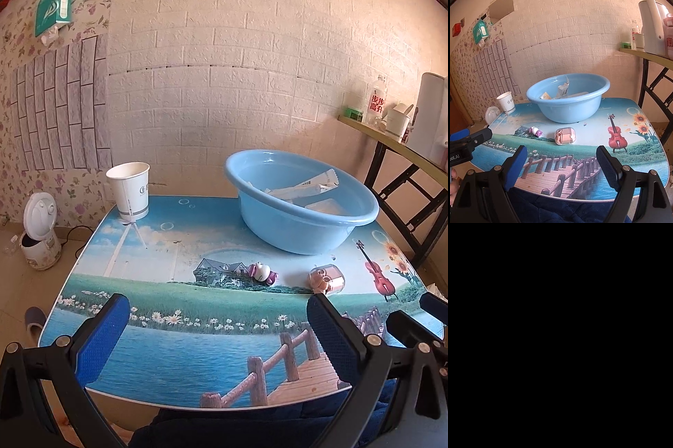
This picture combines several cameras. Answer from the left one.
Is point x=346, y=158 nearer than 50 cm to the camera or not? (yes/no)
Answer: No.
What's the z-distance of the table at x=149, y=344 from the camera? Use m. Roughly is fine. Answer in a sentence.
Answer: The camera is separated from the table at x=149, y=344 by 0.18 m.
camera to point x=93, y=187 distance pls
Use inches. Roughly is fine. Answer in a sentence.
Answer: Measured from the camera, point x=93, y=187 is 34 in away.
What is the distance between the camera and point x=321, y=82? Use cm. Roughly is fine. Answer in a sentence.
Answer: From the lens, point x=321, y=82 is about 59 cm away.
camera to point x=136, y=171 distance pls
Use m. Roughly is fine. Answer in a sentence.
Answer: Measured from the camera, point x=136, y=171 is 0.34 m away.
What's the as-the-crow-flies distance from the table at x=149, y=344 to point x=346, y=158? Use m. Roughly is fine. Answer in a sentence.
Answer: Measured in 3D, the distance from the table at x=149, y=344 to point x=346, y=158 is 0.92 m.
